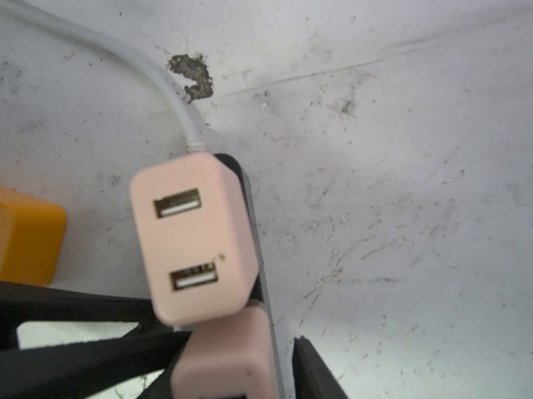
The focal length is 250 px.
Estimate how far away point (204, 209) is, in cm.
6.3
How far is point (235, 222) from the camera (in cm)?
6.4
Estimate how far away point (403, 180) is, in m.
0.130
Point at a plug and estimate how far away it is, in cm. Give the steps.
Position in the image: (190, 213)
Endpoints: (179, 158), (212, 318)
Size in pixels = √((212 − 179)² + (318 − 158)²) = 163 px
Actual size ≈ 3.9 cm
Distance = focal length × actual size ÷ size in pixels = 250 × 3.9 ÷ 163 = 6.0 cm
